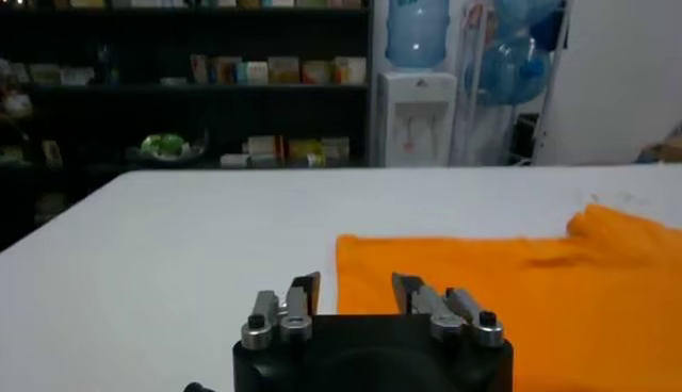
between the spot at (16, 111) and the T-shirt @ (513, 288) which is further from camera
The spot at (16, 111), I'd say.
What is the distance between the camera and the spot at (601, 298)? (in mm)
Estimated at 358 millimetres.
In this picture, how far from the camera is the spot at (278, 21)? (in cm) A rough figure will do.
I'd say 166 centimetres.
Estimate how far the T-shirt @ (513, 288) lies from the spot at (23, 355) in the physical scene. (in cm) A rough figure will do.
Close to 47 centimetres.
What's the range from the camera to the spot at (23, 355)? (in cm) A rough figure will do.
It's about 30 centimetres away.
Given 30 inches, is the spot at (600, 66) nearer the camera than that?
No.
